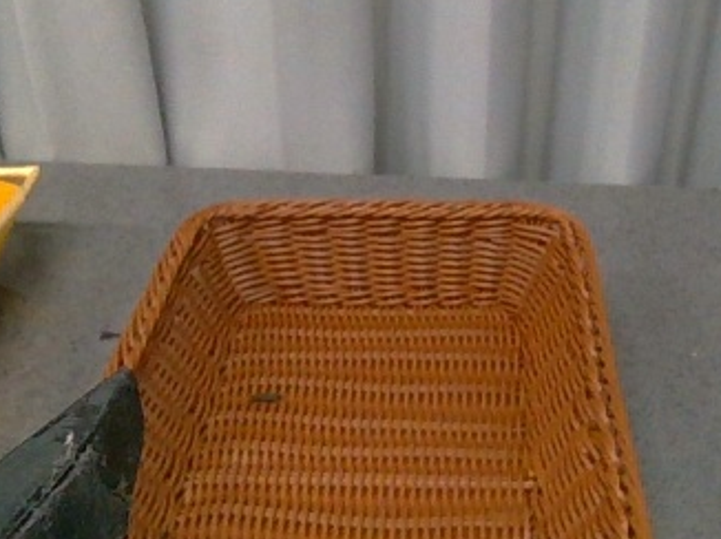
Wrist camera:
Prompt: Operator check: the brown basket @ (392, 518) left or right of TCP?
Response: The brown basket @ (392, 518)? left.

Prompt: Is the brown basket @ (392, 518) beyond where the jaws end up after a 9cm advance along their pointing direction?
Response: yes

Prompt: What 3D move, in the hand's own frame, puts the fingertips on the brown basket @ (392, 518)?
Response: Move the gripper 1.9cm left, 26.7cm down and 20.5cm forward.

